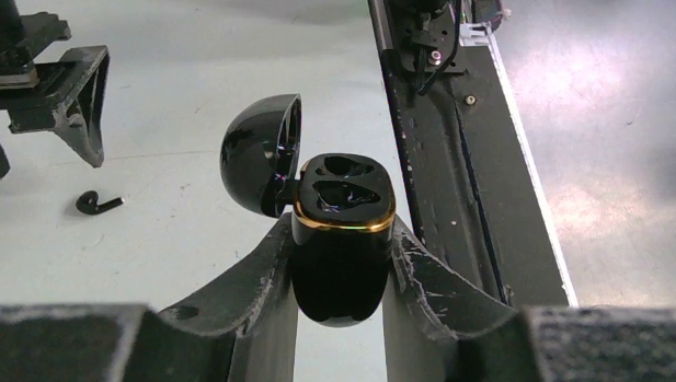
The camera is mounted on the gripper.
Which is further into the scene, the spot at (216,294) or the spot at (23,32)?
the spot at (23,32)
How far does the camera sit from the spot at (623,246)? No need to be exact.
about 429 mm
depth of the spot at (220,231) relative to the spot at (457,312), how much more
No need to be exact.
about 297 mm
Distance from camera: which is greater, the spot at (620,130) or the spot at (379,172)?
the spot at (620,130)
